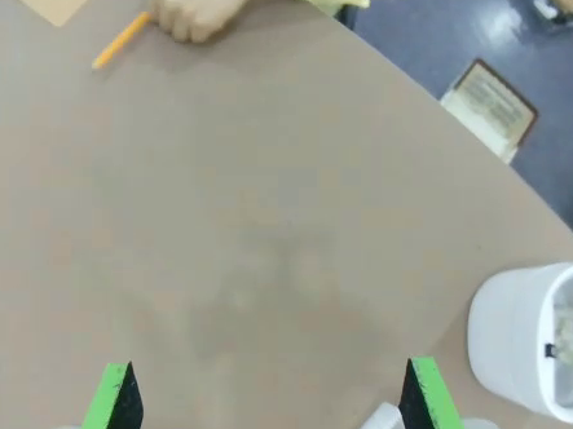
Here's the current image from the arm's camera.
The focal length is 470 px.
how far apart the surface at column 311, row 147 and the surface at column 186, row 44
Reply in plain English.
I get 17.6 centimetres.
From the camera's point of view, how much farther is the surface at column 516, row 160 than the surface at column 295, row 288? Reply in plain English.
About 98.8 centimetres further away.
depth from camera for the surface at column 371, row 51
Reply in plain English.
48.7 centimetres.
